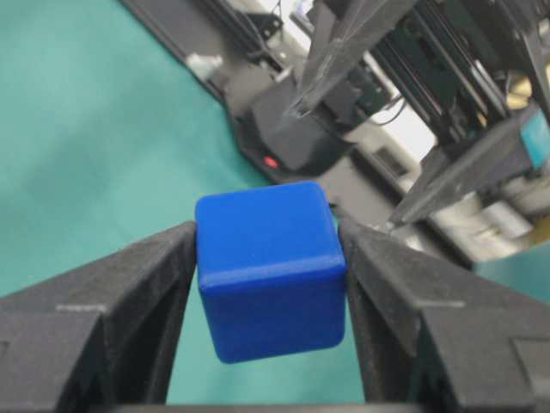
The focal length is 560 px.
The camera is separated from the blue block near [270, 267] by 14.1cm.
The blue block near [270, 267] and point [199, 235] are 2.3cm apart.
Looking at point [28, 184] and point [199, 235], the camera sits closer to point [199, 235].
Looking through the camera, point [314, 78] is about 23.9cm away.
